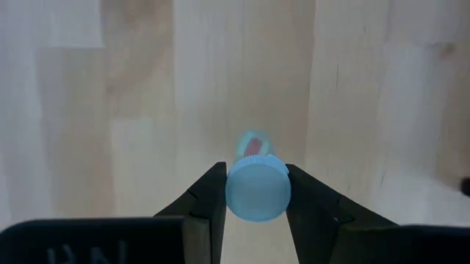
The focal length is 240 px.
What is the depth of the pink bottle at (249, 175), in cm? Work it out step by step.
Physical span ≈ 2.3 cm
Edge pixels: (227, 173), (289, 179)
Span in the image = √((289 - 227)² + (179 - 173)²) = 62 px
Distance = focal length × physical span / span in the image = 240 × 2.3 / 62 = 8.9 cm
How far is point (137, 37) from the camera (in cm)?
15.8
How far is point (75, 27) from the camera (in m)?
0.16
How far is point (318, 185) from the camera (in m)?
0.08
